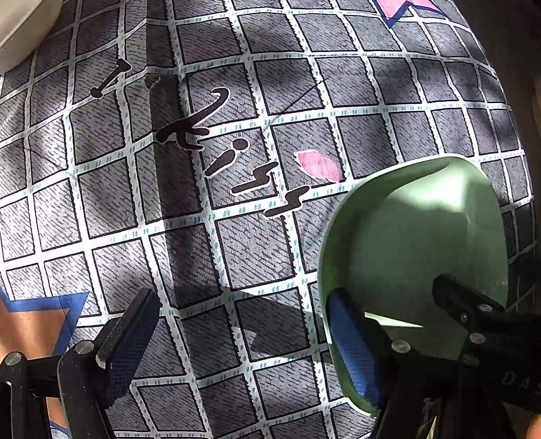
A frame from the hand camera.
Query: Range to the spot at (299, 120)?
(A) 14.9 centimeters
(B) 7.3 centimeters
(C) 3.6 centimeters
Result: (A)
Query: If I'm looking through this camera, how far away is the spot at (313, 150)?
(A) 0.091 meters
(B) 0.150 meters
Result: (B)
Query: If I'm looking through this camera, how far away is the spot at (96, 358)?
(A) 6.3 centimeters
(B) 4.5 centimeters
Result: (A)
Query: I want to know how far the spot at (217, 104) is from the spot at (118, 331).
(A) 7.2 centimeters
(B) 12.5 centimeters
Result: (B)
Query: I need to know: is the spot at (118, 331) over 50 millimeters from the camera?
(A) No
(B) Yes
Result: (B)
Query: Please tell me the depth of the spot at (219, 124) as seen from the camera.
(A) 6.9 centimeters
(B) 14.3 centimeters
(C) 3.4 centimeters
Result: (B)
